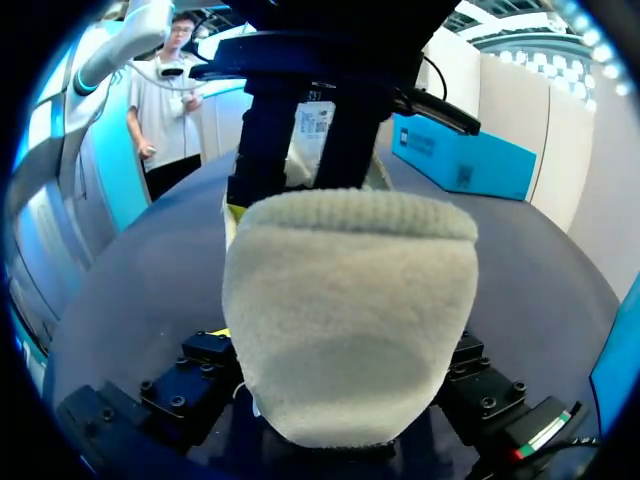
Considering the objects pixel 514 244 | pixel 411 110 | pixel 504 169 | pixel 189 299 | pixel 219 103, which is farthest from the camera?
pixel 219 103

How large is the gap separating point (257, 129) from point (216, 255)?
0.562 ft

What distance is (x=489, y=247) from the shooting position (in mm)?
222

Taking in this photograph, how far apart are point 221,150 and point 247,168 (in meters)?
2.024

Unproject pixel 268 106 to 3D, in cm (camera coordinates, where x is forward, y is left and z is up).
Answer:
(7.0, 2.7, 5.7)

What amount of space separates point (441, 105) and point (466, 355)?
10.2 cm

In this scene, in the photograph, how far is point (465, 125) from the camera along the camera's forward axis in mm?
67

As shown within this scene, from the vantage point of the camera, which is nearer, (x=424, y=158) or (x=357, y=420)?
(x=357, y=420)

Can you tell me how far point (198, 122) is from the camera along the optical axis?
1.378 metres

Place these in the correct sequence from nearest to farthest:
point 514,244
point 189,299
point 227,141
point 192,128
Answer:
point 189,299, point 514,244, point 192,128, point 227,141

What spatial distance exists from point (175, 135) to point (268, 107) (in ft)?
3.988

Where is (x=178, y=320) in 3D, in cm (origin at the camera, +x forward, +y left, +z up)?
(13.4, 13.0, -6.2)

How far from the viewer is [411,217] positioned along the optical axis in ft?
0.145

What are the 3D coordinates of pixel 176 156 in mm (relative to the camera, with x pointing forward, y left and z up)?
(833, 855, 488)

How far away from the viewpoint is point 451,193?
0.366 meters

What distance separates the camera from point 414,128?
0.462 m

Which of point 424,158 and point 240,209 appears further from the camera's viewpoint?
point 424,158

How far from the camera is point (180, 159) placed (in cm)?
84.2

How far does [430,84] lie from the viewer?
3.725 ft

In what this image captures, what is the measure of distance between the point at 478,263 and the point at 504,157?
1.077ft

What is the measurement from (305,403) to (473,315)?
0.159 metres

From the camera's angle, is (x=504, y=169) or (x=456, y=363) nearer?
(x=456, y=363)

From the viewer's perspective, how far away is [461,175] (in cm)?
34.8
